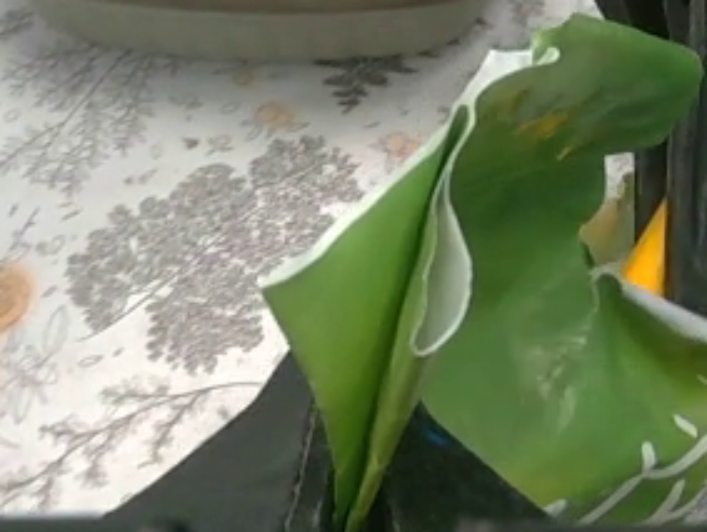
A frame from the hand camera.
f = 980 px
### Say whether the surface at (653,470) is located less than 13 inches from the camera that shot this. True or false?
true

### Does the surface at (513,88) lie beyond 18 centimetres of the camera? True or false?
false

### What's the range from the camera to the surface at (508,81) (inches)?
5.0

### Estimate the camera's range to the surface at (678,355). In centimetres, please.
20.3

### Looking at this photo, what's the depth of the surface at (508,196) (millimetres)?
162

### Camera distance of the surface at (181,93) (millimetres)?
450

